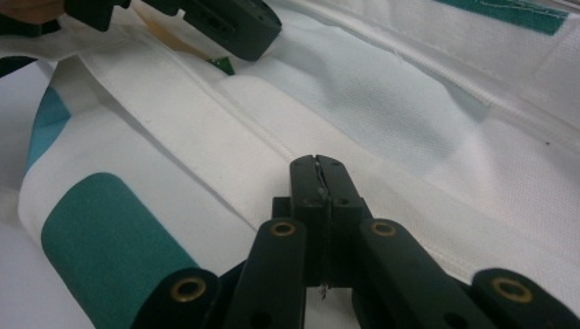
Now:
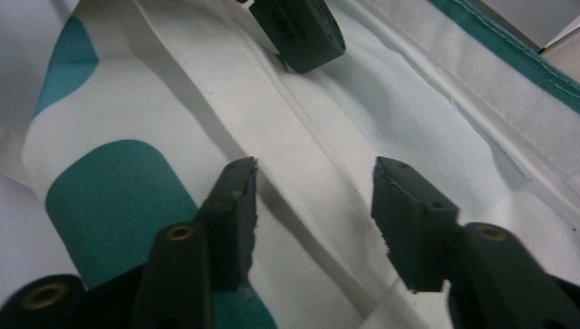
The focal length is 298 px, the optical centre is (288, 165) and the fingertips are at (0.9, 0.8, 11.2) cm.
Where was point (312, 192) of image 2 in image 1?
[253, 184]
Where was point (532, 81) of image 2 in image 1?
[460, 7]
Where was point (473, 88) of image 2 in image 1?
[411, 34]
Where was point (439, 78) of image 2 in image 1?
[379, 36]
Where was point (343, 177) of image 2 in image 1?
[286, 159]
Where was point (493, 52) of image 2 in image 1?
out of view
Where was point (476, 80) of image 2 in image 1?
[411, 25]
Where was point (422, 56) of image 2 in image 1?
[358, 22]
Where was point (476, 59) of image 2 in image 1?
[404, 6]
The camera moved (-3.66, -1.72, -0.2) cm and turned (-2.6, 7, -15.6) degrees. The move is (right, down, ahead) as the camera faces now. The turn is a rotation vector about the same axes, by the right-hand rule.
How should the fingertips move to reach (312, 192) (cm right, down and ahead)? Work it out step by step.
Same point in image 1: (253, 184)
Lens distortion: small
Without the rotation = (253, 184) rotated by (2.6, -7, 15.6) degrees = (214, 156)
Shift in x = 214 - 312 = -98 px
Pixels from centre = 214 - 288 = -74 px
Depth = (focal length * move right - pixels from centre * move ahead) / shift = (298 * (-3.66) - (-74) * (-0.2)) / (-98) = (-1090.68 - 14.8) / (-98) = -1105.48 / (-98) = 11.3 cm
Right of the camera = (x - centre x) * depth / focal length = (312 - 288) * 11.3 / 298 = 0.9 cm
Down from the camera = (y - centre y) * depth / focal length = (192 - 165) * 11.3 / 298 = 1.0 cm
Offset = (right, down, depth) - fingertips = (0.9, 1.0, 11.3) - (0.9, 0.8, 11.2) = (0.0, 0.2, 0.1) cm
Would the fingertips close on that exact spot? yes
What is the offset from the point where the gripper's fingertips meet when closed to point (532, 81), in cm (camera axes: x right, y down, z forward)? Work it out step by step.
Same point in image 1: (460, 7)
Lens distortion: small
Without the rotation = (460, 7) rotated by (2.6, -7, 15.6) degrees = (453, 46)
Shift in x = 453 - 532 = -79 px
Pixels from centre = 453 - 288 = 165 px
Depth = (focal length * move right - pixels from centre * move ahead) / shift = (298 * (-3.66) - 165 * (-0.2)) / (-79) = (-1090.68 - (-33)) / (-79) = -1057.68 / (-79) = 13.4 cm
Right of the camera = (x - centre x) * depth / focal length = (532 - 288) * 13.4 / 298 = 11.0 cm
Down from the camera = (y - centre y) * depth / focal length = (81 - 165) * 13.4 / 298 = -3.8 cm
Offset = (right, down, depth) - fingertips = (11.0, -3.8, 13.4) - (0.9, 0.8, 11.2) = (10.1, -4.6, 2.2) cm
Would the fingertips close on that exact spot? no
